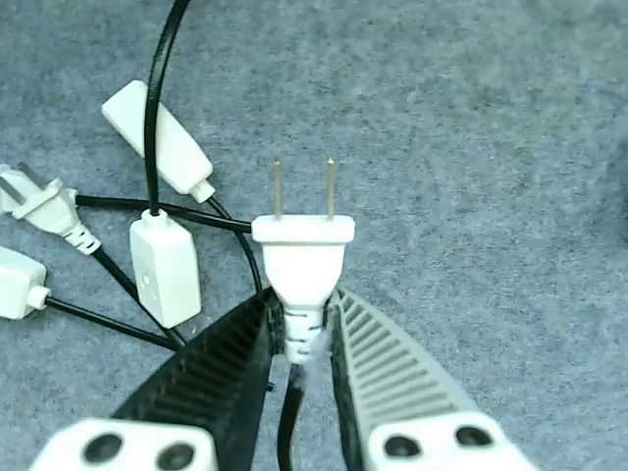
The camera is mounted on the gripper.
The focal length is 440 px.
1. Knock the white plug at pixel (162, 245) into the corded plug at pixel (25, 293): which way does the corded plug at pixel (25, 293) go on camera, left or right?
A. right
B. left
B. left
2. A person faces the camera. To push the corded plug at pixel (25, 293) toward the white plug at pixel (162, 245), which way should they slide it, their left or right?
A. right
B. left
B. left
